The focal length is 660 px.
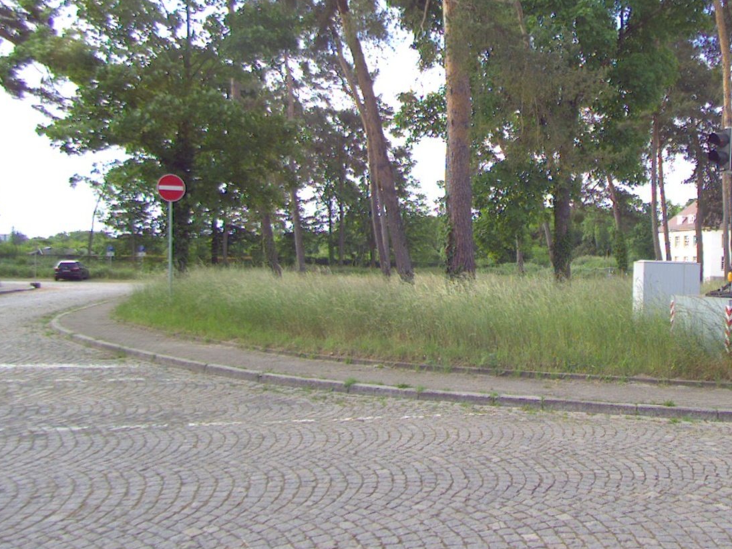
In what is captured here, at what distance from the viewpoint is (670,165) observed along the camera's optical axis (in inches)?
2229

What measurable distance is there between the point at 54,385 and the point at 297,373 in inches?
116

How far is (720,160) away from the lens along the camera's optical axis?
9.17 metres

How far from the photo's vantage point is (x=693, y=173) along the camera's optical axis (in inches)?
2017

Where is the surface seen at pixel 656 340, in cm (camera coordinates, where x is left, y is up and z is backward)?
(-415, -91, -899)

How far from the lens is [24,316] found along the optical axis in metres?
18.7

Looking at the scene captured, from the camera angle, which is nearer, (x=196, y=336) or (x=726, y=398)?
(x=726, y=398)

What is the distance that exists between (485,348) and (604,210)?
5749 centimetres

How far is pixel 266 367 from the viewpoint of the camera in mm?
9669

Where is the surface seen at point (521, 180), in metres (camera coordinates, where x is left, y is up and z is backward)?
(-4.97, 2.87, -20.48)

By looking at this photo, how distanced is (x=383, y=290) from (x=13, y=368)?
218 inches

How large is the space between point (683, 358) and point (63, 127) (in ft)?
51.0

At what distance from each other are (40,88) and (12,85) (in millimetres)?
6055

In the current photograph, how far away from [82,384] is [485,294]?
19.9 feet

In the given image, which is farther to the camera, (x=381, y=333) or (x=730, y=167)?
(x=381, y=333)

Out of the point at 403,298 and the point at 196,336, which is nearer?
the point at 403,298

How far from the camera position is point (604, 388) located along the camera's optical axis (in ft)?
26.4

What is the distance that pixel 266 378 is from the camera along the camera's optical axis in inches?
370

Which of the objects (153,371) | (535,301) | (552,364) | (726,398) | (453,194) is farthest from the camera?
(453,194)

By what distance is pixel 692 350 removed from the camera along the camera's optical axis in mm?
8516

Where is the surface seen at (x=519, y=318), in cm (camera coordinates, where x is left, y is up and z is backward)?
(-240, -66, -1003)

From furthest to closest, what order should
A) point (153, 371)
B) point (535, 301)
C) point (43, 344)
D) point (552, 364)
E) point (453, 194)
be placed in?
point (453, 194) → point (43, 344) → point (535, 301) → point (153, 371) → point (552, 364)

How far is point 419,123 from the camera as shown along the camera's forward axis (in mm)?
23993
